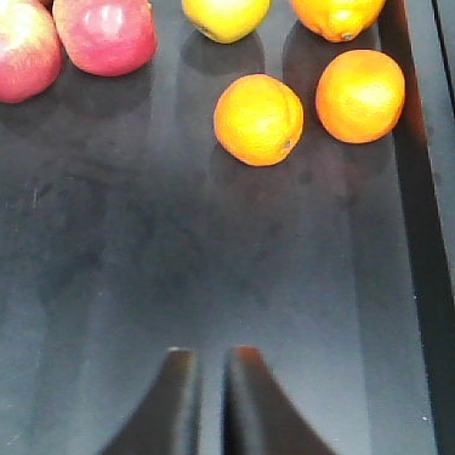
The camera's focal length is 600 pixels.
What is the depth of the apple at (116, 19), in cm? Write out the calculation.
Actual size: about 8.3 cm
Endpoints: (58, 30), (152, 13)
Apparent size = sqrt((152 - 58)^2 + (30 - 13)^2) = 96 px
Distance = focal length * actual size / apparent size = 600 * 8.3 / 96 = 51.9 cm
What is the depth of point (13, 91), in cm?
53.2
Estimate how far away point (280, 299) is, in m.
0.475
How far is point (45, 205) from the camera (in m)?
0.519
